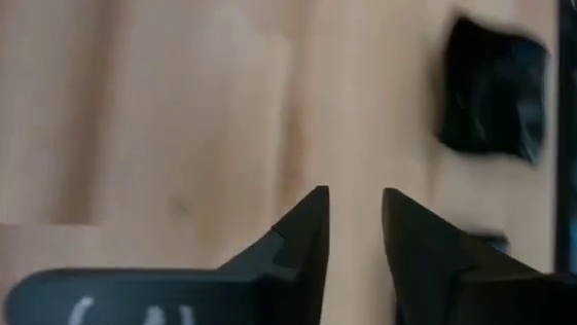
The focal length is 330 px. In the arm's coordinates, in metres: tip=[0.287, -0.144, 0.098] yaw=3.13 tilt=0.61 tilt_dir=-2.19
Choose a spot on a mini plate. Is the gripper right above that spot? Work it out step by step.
Mini plate: pixel (492, 100)
Spot straight below the gripper: (292, 201)
Gap right in the picture ~ 0.112 m
Gap up in the picture ~ 0.060 m
Picture right, in the arm's axes = (cos(yaw), sin(yaw)) = (cos(3.13), sin(3.13)) = (-1.000, 0.012)
Picture up, in the arm's axes = (-sin(yaw), cos(yaw)) = (-0.012, -1.000)
Move = gap right * picture right + gap up * picture up = 0.112 * (-1.000, 0.012) + 0.060 * (-0.012, -1.000) = (-0.113, -0.059) m
Goal = tip + move = (0.287, -0.144) + (-0.113, -0.059) = (0.174, -0.203) m
Length of the move = sqrt((-0.113)**2 + (-0.059)**2) = 0.127 m
Lined up (within 0.02 m)? 0.127 >= 0.02, so no
